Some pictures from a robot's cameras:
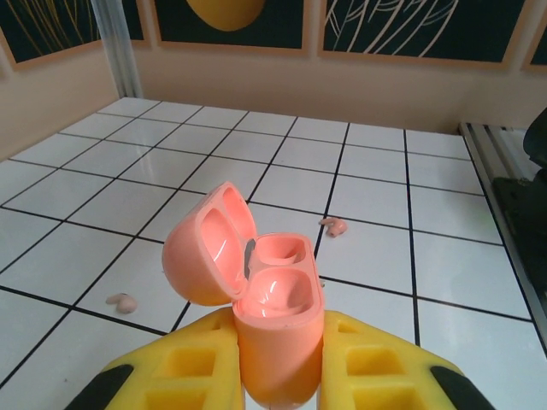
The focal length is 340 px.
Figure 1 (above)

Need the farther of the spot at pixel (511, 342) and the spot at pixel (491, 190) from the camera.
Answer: The spot at pixel (491, 190).
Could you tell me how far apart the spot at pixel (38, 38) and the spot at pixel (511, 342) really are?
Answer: Approximately 79.1 cm.
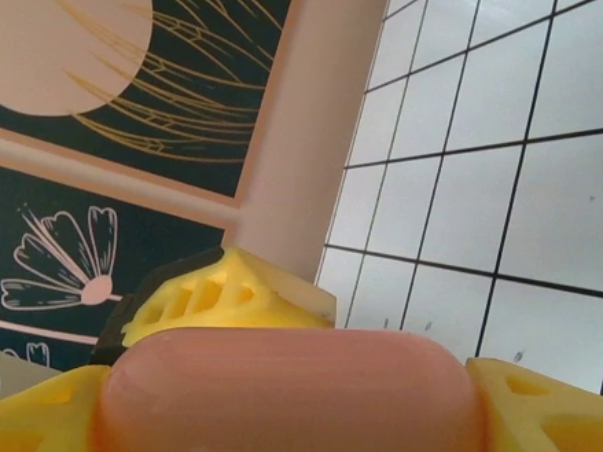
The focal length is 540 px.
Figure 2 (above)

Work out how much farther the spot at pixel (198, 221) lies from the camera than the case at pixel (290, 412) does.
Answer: Approximately 62.5 cm.
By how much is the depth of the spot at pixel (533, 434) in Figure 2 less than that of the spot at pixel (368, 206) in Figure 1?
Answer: 35.9 cm.
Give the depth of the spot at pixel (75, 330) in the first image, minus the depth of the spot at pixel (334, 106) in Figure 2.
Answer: -46.5 cm.
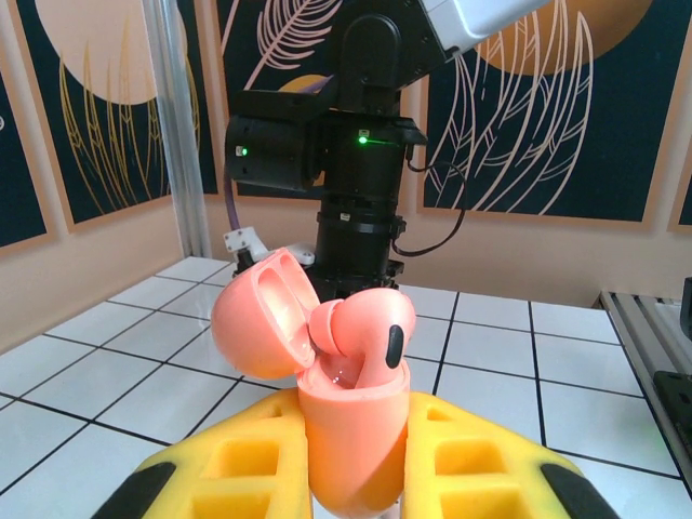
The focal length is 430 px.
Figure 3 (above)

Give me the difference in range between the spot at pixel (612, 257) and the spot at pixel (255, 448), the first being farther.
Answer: Approximately 55.3 cm.
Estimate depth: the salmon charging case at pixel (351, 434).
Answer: Approximately 7.2 cm.
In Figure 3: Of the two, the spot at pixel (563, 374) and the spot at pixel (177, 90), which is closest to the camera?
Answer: The spot at pixel (563, 374).
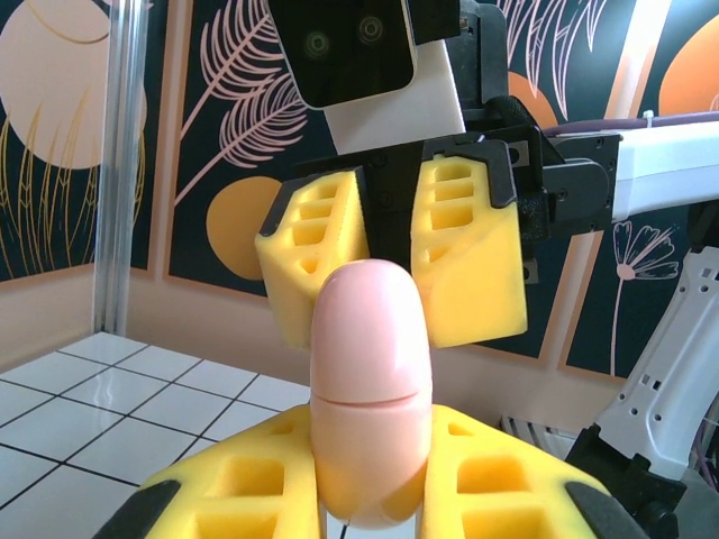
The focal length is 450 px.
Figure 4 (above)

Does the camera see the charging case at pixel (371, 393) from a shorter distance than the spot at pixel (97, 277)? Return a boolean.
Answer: True
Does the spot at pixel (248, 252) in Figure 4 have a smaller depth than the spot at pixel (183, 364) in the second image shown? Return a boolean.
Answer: False
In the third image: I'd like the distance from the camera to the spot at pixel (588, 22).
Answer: Approximately 53.8 cm.
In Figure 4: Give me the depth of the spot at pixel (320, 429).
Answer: Approximately 7.0 cm.
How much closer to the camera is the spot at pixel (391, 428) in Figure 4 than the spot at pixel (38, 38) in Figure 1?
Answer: 51.7 cm.
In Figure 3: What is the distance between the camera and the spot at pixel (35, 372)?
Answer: Approximately 47.2 cm.
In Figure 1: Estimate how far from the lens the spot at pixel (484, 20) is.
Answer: Approximately 54.8 cm.
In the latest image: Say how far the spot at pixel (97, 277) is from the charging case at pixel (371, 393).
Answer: Approximately 86.6 cm.
